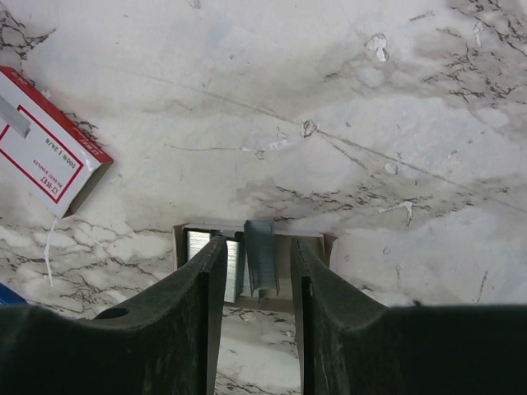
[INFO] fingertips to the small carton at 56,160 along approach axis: 4.3 cm.
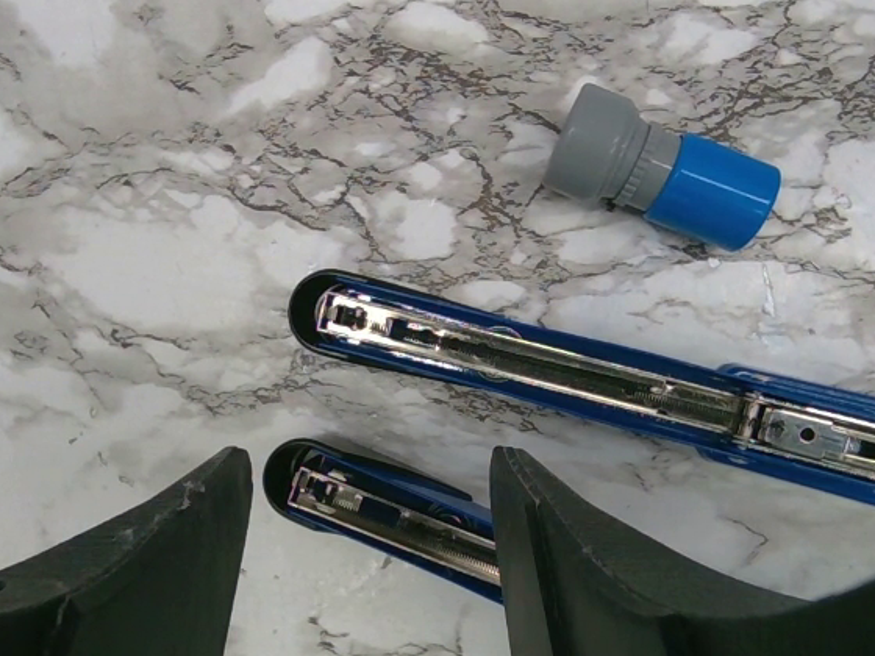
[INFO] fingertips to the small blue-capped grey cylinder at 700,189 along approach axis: 8.5 cm.
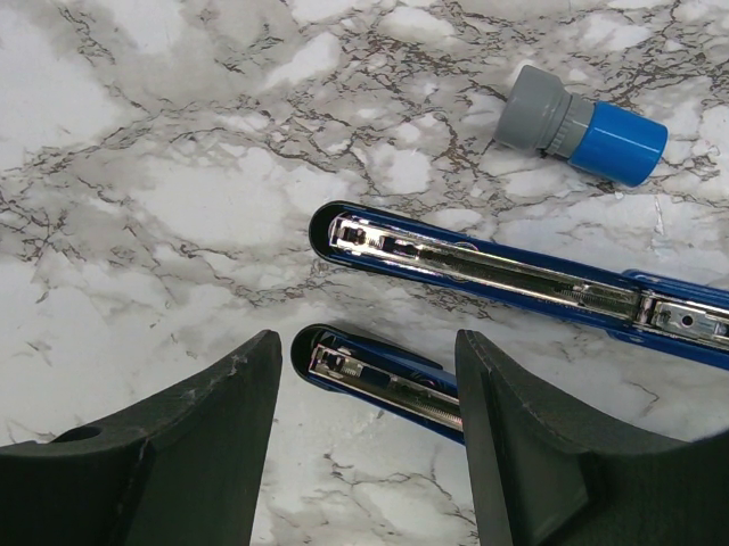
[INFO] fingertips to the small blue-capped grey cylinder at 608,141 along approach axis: 8.5 cm.
